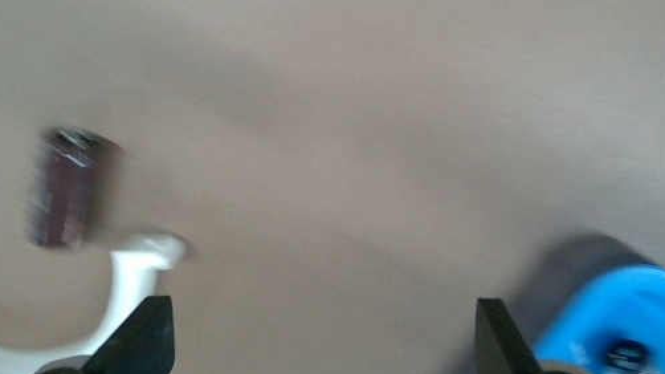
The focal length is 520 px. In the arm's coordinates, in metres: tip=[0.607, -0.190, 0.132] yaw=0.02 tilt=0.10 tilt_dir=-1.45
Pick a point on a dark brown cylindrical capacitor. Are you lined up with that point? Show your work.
Dark brown cylindrical capacitor: at (70, 153)
Spot straight below the gripper: (336, 195)
Error right in the image ~ -0.141 m
Error up in the image ~ 0.032 m
Image right, in the arm's axes = (cos(yaw), sin(yaw)) = (cos(0.02), sin(0.02)) = (1.000, 0.020)
Image up, in the arm's axes = (-sin(yaw), cos(yaw)) = (-0.020, 1.000)
Move = error right * image right + error up * image up = -0.141 * (1.000, 0.020) + 0.032 * (-0.020, 1.000) = (-0.142, 0.029) m
Target = tip + move = (0.607, -0.190) + (-0.142, 0.029) = (0.465, -0.161) m
Distance to move = sqrt((-0.142)**2 + 0.029**2) = 0.145 m
Lined up (within 0.02 m)? 0.145 >= 0.02, so no
